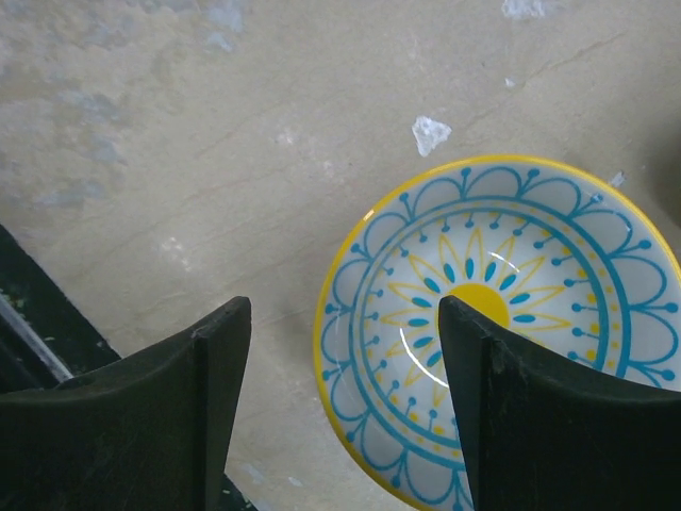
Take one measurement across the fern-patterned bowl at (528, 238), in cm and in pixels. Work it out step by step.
Actual size ≈ 12.0 cm
Edges: (327, 410), (650, 223)
Size in the image = √((650 - 327)² + (410 - 223)²) = 373 px
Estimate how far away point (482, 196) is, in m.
0.148
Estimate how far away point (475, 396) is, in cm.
10.6
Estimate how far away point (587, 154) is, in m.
0.183
